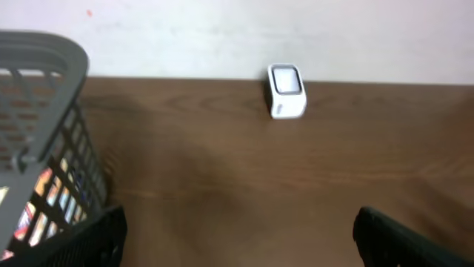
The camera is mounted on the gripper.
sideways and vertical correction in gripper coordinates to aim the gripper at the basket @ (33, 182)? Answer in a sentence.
The gripper should go 155 mm left and 41 mm down.
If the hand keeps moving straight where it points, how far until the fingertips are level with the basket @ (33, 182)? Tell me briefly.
75 mm.
